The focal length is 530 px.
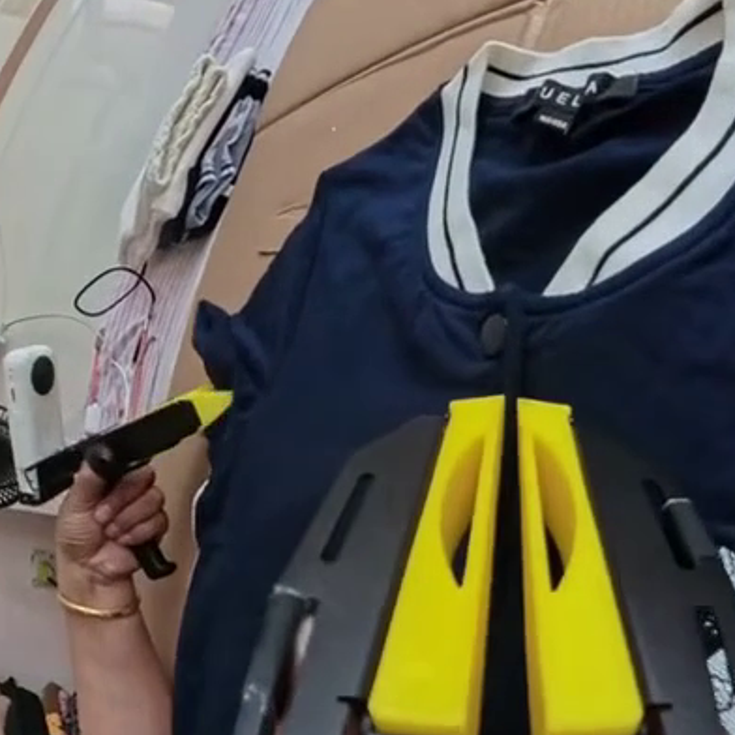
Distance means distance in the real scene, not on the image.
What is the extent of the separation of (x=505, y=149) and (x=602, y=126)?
6.5 centimetres

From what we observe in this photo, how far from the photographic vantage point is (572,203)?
0.729 ft

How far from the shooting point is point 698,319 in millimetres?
159

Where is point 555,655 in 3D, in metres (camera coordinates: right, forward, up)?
(0.023, 0.060, -0.038)

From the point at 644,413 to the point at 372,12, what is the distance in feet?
1.851

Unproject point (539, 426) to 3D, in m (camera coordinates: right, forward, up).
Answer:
(0.035, 0.104, -0.012)

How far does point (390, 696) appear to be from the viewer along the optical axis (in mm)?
60

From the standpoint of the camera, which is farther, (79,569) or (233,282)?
(233,282)

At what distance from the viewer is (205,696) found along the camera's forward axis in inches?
16.96

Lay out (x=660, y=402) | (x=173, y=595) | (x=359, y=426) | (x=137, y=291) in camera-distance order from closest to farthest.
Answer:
(x=660, y=402) → (x=359, y=426) → (x=173, y=595) → (x=137, y=291)

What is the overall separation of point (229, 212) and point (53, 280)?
73.8 centimetres

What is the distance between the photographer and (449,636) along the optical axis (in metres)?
0.066

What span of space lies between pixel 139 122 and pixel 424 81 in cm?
115.0

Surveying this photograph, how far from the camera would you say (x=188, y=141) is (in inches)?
30.79

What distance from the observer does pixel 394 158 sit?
37.7 cm

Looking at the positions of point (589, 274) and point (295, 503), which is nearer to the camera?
point (589, 274)

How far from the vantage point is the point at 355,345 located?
0.351 metres

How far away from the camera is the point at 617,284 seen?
0.624 ft

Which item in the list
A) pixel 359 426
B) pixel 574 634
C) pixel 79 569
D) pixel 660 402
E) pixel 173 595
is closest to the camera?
pixel 574 634

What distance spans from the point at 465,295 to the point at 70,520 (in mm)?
360

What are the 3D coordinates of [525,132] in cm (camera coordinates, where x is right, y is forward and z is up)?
(8.0, 26.4, 13.0)

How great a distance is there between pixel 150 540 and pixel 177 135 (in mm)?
625

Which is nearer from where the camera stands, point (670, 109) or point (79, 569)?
point (670, 109)
